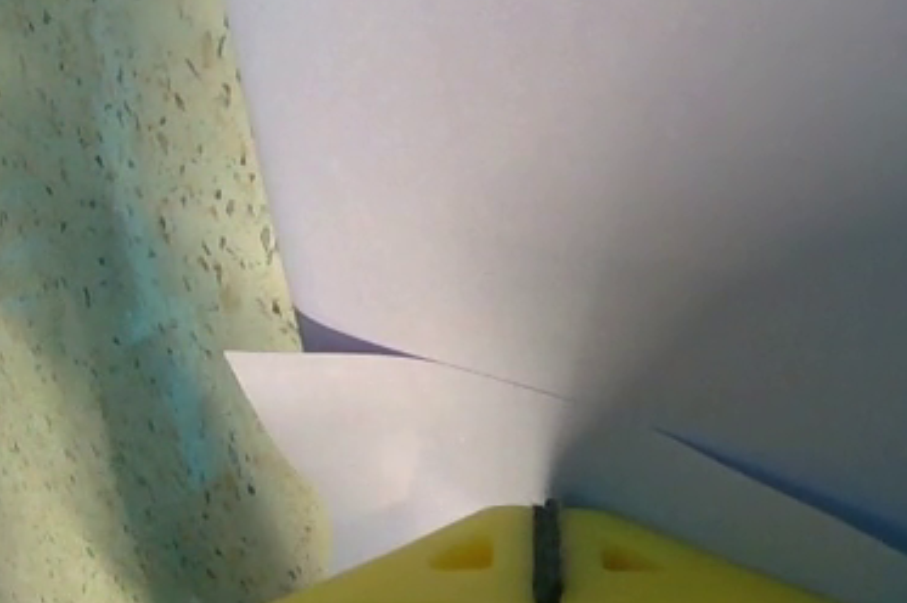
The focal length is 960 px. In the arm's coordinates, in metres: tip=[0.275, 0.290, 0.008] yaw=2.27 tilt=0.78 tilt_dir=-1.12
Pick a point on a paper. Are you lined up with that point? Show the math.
Paper: at (404, 443)
Where the gripper would land if it went straight down: (569, 545)
Offset right in the image ≈ -0.027 m
Offset up in the image ≈ 0.001 m
Image right, in the arm's axes = (cos(yaw), sin(yaw)) = (cos(2.27), sin(2.27)) = (-0.644, 0.765)
Image up, in the arm's axes = (-sin(yaw), cos(yaw)) = (-0.765, -0.644)
Move = offset right · image right + offset up · image up = -0.027 · (-0.644, 0.765) + 0.001 · (-0.765, -0.644) = (0.017, -0.021) m
Target = tip + move = (0.275, 0.290) + (0.017, -0.021) = (0.292, 0.269) m
Length of the move = √(0.017² + (-0.021)²) = 0.027 m
Lined up (within 0.02 m)? 0.027 ≥ 0.02, so no
